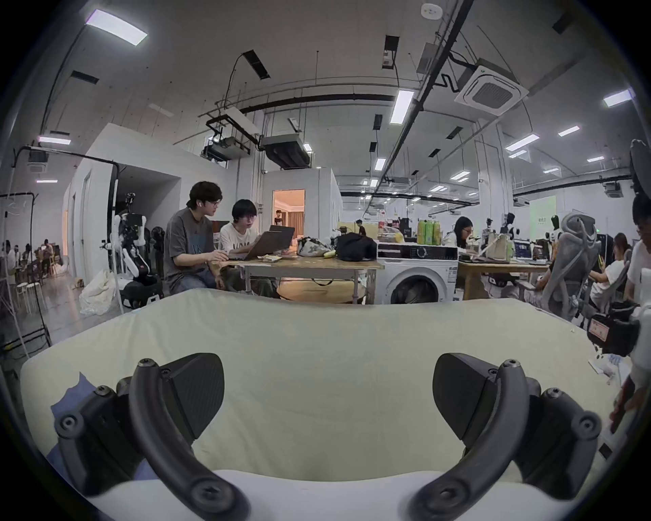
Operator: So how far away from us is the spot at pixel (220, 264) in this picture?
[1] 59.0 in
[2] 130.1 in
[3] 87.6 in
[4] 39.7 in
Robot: 4
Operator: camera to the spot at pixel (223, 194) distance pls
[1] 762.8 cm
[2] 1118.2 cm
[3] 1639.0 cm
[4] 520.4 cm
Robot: 4
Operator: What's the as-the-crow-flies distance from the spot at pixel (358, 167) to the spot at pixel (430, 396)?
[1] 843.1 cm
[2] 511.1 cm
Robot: 1
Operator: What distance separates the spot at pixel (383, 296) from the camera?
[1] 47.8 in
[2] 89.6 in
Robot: 1
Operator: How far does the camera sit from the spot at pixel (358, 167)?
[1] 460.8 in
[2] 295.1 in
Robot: 2
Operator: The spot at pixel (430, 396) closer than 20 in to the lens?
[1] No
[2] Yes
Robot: 2
